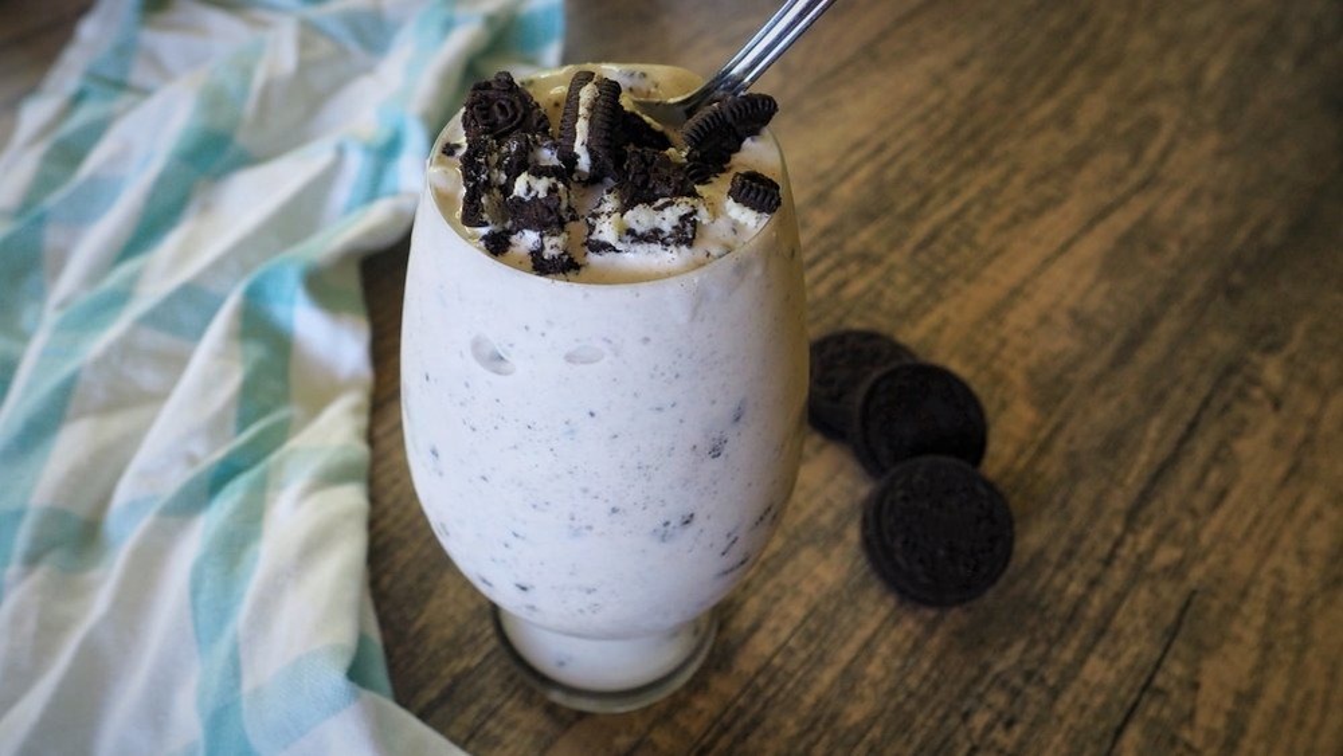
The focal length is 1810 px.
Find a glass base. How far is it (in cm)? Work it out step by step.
Location: (606, 664)
Endpoints: (509, 655), (700, 664)
Size in the image = √((700 − 509)² + (664 − 655)²) = 191 px
Actual size ≈ 5.1 cm
Depth = focal length × actual size / size in the image = 1810 × 5.1 / 191 = 48.3 cm
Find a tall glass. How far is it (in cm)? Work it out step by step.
Location: (600, 442)
Endpoints: (584, 66), (617, 705)
Size in the image = √((617 − 584)² + (705 − 66)²) = 640 px
Actual size ≈ 14.1 cm
Depth = focal length × actual size / size in the image = 1810 × 14.1 / 640 = 39.9 cm
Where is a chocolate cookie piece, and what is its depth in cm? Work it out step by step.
Location: (938, 531)
Endpoints: (878, 484), (997, 580)
Size in the image = √((997 − 878)² + (580 − 484)²) = 153 px
Actual size ≈ 4.2 cm
Depth = focal length × actual size / size in the image = 1810 × 4.2 / 153 = 49.7 cm
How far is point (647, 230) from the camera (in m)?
0.376
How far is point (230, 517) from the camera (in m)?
0.503
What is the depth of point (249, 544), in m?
0.498
